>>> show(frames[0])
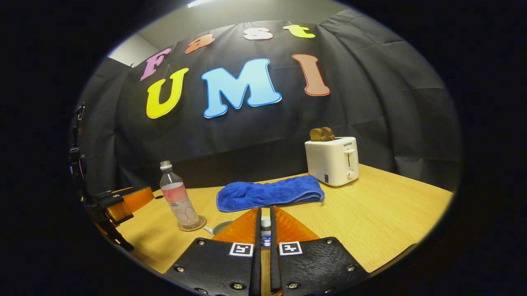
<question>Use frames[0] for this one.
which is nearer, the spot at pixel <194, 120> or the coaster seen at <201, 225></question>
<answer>The coaster seen at <201, 225></answer>
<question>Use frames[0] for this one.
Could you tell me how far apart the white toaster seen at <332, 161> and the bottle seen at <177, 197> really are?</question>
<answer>398 millimetres</answer>
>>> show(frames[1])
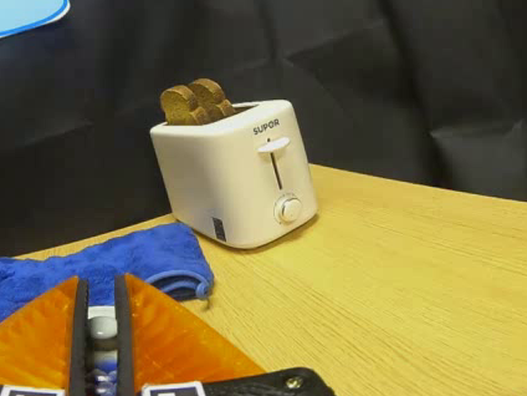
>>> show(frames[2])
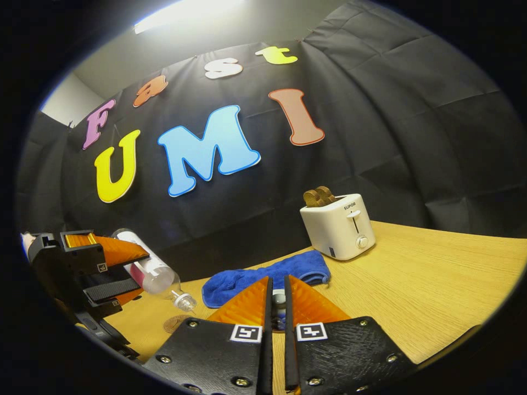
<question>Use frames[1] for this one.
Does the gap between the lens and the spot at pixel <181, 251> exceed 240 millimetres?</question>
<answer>Yes</answer>
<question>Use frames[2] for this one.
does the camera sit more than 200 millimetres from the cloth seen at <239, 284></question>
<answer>Yes</answer>
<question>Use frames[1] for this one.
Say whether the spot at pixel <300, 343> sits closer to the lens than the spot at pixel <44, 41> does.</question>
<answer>Yes</answer>
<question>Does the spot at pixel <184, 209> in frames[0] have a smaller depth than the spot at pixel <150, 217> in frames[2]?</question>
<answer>Yes</answer>
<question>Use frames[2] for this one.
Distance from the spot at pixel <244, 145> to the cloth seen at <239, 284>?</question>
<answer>498 millimetres</answer>
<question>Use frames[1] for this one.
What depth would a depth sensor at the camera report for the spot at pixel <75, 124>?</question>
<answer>503 millimetres</answer>
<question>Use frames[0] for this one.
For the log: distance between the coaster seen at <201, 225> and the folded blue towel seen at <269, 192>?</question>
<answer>215 millimetres</answer>
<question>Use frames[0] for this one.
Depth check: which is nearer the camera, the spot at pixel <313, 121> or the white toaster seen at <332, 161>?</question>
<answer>The white toaster seen at <332, 161></answer>
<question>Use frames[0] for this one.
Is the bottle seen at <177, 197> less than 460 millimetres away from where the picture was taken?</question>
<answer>Yes</answer>
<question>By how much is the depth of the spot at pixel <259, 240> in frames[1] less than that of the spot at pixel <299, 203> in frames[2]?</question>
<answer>165 millimetres</answer>
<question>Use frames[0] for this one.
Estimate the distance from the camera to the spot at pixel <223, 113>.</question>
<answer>530 millimetres</answer>
